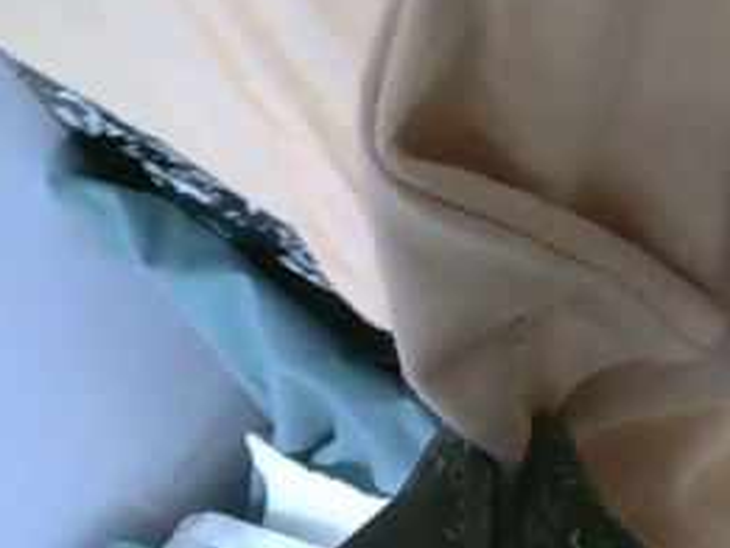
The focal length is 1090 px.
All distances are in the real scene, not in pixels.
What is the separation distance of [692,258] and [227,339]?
12.29 inches

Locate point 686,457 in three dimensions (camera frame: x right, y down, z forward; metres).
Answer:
(0.054, 0.031, 0.178)

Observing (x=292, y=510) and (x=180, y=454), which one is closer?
(x=292, y=510)

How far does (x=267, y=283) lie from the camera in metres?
0.43

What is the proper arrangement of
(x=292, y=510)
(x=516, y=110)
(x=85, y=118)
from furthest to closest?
1. (x=292, y=510)
2. (x=85, y=118)
3. (x=516, y=110)

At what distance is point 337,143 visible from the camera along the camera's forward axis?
11.39 inches

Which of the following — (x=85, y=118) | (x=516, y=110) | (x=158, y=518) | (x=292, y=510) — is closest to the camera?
(x=516, y=110)

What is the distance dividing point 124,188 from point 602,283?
13.12 inches

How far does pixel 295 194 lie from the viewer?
33.8 centimetres

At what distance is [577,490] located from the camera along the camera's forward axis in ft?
0.35

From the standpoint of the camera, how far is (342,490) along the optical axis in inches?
19.01

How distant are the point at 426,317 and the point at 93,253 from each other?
401mm

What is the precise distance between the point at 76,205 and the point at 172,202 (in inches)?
1.62

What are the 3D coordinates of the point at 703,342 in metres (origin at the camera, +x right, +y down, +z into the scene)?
(0.051, 0.010, 0.159)

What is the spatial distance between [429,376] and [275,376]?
302 mm

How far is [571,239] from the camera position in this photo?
0.14 meters

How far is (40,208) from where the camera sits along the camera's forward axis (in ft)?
1.63

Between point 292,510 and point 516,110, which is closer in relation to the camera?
point 516,110

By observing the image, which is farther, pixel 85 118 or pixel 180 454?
pixel 180 454

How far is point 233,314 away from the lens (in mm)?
445

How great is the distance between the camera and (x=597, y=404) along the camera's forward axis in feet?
0.51

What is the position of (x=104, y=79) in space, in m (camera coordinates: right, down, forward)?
(-0.080, -0.061, 0.359)

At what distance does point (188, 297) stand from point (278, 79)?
0.595ft
